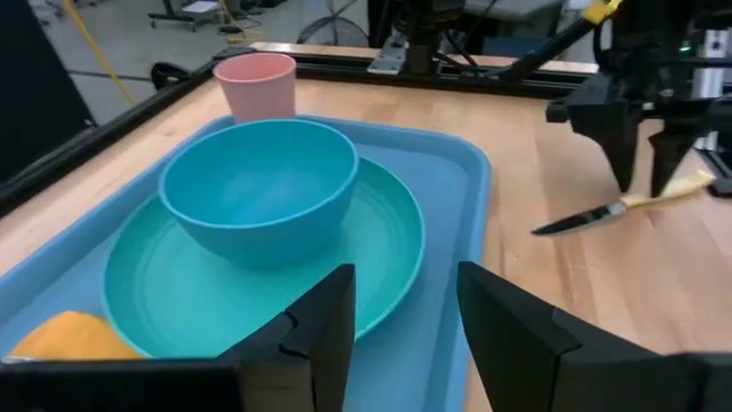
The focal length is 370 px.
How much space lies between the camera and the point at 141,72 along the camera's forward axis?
2852 millimetres

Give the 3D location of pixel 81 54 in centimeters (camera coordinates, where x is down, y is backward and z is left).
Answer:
(-137.2, -322.9, 253.6)

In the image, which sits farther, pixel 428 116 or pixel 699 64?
pixel 428 116

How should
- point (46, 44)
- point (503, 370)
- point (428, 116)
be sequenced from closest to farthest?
point (503, 370) → point (428, 116) → point (46, 44)

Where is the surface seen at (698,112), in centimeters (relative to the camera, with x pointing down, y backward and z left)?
(-7.7, -28.9, -26.0)

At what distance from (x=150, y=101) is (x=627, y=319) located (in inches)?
25.14

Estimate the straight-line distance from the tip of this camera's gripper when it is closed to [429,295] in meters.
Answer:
0.190

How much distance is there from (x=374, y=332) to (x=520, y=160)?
0.930ft

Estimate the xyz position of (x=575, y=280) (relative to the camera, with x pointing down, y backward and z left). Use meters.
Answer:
(0.058, -0.300, -0.169)

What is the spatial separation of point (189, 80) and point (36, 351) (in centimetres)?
48.5

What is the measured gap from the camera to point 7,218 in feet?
1.230

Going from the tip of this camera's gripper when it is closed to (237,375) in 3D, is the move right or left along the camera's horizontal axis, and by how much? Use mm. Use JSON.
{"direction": "left", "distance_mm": 23}

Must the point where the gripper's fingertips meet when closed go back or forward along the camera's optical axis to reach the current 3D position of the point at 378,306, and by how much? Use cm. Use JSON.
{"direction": "forward", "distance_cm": 15.6}

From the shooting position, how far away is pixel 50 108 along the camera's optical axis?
204.3 cm

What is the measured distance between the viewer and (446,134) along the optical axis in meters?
0.440

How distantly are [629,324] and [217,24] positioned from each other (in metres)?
4.440

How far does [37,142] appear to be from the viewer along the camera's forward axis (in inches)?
78.31

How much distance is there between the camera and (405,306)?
28.3 centimetres

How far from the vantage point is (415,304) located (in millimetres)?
284

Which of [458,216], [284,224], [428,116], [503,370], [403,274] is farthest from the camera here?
[428,116]

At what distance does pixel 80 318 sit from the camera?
0.872ft

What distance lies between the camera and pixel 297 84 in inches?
24.45

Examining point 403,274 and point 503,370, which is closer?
point 503,370

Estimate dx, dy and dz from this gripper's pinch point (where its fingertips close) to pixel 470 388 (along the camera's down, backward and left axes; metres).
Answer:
(0.095, -0.126, -0.055)

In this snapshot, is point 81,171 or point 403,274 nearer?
point 403,274

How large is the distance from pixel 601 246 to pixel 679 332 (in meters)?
0.087

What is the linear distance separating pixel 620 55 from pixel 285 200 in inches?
12.65
